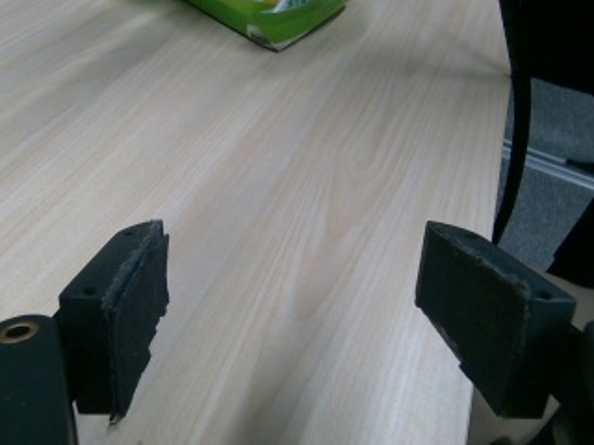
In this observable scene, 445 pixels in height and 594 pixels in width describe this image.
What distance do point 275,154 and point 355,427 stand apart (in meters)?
0.134

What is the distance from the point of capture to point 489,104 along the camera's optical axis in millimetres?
274

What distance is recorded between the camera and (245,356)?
0.148 m

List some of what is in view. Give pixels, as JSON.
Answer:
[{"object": "green-and-white bag", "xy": [273, 15]}]

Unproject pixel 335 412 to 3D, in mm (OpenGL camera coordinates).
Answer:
(13, -67, -142)

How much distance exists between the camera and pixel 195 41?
0.881ft

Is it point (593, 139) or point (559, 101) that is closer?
point (593, 139)

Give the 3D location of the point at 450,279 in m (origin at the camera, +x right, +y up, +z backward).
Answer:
(0.034, -0.013, -0.094)

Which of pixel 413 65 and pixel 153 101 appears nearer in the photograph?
pixel 153 101

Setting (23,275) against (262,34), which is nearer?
(23,275)

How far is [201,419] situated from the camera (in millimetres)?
133

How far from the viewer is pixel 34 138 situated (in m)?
0.195

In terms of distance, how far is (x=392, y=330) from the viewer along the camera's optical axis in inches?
6.51

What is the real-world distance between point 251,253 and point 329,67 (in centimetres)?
15.8

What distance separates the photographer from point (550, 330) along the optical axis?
73 mm

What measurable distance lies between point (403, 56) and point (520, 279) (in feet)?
0.841

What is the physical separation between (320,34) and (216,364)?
0.249 m

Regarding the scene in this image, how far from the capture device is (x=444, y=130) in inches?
9.83
